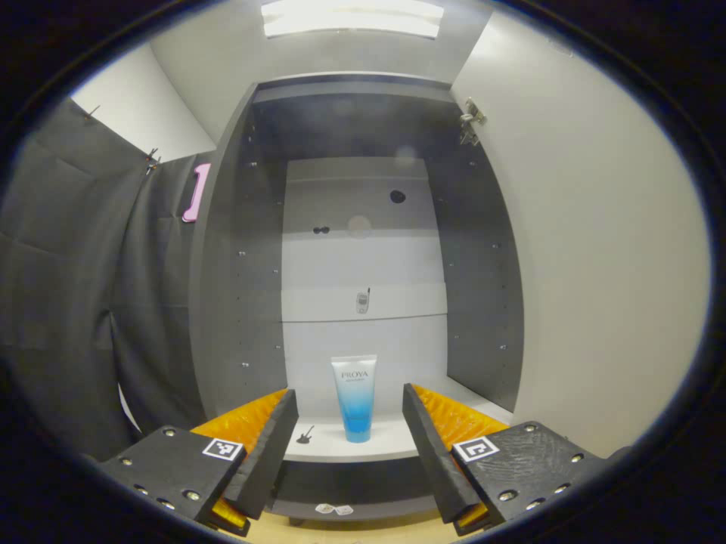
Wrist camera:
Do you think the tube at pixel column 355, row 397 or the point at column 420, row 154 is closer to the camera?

The tube at pixel column 355, row 397.

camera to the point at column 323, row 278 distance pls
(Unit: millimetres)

About 522 mm.

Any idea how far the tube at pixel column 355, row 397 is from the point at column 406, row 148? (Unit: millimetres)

About 636 mm.

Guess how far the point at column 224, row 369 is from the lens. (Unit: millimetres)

About 230 mm.

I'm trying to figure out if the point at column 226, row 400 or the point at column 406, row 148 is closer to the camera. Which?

The point at column 226, row 400.

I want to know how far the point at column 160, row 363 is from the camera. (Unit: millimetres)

About 624 mm.

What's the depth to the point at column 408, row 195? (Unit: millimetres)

About 587 mm.

